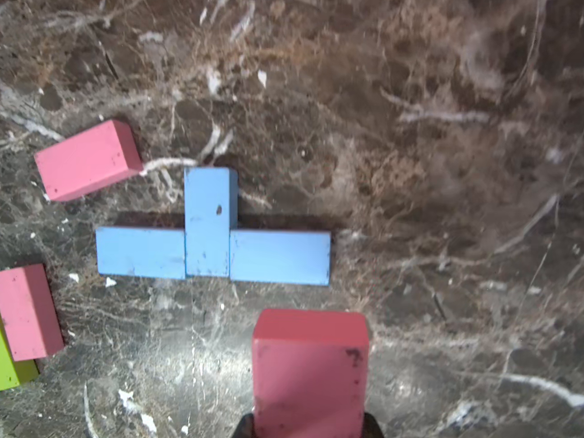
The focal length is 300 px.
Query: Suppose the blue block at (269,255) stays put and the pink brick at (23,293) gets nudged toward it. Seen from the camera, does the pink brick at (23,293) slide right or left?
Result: right
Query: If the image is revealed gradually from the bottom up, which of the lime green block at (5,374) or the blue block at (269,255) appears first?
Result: the lime green block
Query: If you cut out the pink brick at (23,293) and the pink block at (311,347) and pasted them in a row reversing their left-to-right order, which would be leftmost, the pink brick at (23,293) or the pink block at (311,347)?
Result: the pink block
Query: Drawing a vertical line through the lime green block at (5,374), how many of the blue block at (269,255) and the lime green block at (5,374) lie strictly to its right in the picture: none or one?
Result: one
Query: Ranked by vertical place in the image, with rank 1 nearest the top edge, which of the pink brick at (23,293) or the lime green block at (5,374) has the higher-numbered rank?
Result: the lime green block
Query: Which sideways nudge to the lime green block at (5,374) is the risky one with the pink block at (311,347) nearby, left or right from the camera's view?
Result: right
